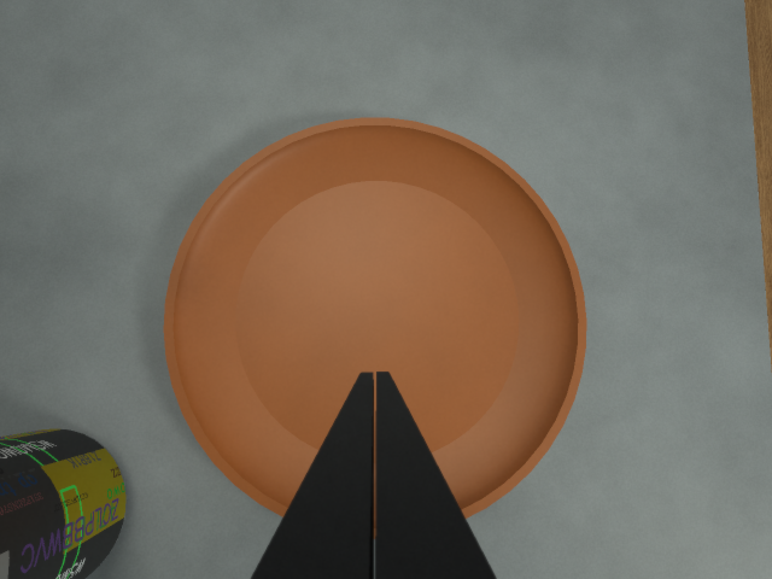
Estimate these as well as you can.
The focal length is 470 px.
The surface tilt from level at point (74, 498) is 90°.
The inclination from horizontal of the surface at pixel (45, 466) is 90°.
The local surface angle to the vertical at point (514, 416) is 70°.
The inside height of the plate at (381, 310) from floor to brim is 1 cm.
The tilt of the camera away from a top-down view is 11°.
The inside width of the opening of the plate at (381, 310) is 15 cm.
